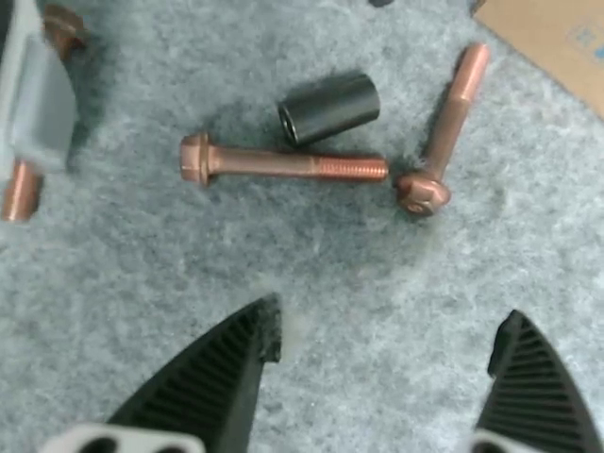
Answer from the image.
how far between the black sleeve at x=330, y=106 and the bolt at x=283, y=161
0.026 m
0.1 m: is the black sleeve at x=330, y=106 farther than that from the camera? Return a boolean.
true
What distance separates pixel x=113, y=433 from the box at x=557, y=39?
0.188 m
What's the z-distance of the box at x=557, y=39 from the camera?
0.162 m
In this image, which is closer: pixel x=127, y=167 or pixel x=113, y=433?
pixel x=113, y=433
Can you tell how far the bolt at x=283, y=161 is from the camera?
0.151 m
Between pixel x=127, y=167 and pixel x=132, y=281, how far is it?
0.041 m
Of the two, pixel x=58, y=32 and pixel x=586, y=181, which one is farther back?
pixel x=586, y=181
